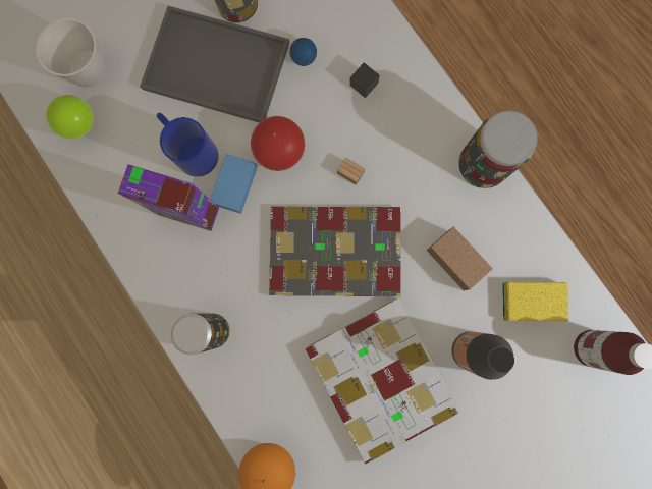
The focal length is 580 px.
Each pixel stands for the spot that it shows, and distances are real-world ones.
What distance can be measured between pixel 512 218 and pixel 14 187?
1.130 meters

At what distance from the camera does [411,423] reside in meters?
0.834

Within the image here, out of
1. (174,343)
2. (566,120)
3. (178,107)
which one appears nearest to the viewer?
(174,343)

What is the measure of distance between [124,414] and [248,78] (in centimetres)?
70.2

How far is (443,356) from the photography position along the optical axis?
867 millimetres

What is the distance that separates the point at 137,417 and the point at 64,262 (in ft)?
1.377

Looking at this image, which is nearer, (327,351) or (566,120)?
(327,351)

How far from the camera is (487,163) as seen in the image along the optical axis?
30.57 inches

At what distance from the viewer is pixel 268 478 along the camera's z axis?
0.782 m

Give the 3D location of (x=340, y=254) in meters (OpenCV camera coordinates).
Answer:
(0.022, 0.015, 0.876)

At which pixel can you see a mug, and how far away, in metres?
[186, 145], 0.911 metres

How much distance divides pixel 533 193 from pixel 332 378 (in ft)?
1.369

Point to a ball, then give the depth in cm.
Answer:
(69,116), 86.0 cm

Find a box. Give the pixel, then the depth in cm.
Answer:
(382, 380), 84.2 cm

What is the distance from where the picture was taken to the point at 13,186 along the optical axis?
136.3cm

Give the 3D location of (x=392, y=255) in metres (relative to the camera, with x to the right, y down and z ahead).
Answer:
(0.101, 0.016, 0.874)

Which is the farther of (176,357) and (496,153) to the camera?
(176,357)

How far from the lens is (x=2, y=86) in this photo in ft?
3.065

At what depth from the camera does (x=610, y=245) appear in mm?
1697

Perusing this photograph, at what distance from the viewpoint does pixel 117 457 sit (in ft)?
3.351
